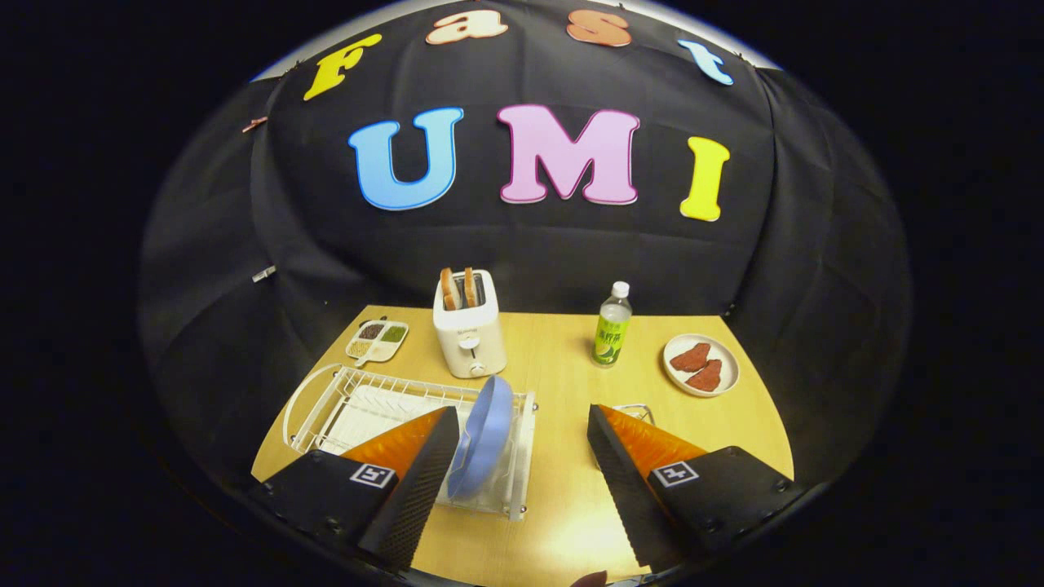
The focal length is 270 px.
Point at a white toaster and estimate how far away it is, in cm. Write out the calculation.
Location: (469, 327)
Edge pixels: (436, 330), (498, 320)
Span in the image = √((498 - 436)² + (330 - 320)²) = 63 px
Real span ≈ 11.4 cm
Distance = focal length × real span / span in the image = 270 × 11.4 / 63 = 48.9 cm
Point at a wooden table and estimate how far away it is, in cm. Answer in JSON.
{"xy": [563, 383], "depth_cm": 52.1}
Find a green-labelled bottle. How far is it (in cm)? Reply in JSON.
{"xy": [612, 327], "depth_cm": 48.3}
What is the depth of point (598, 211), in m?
0.638
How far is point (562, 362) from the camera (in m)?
0.572
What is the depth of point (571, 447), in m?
0.392
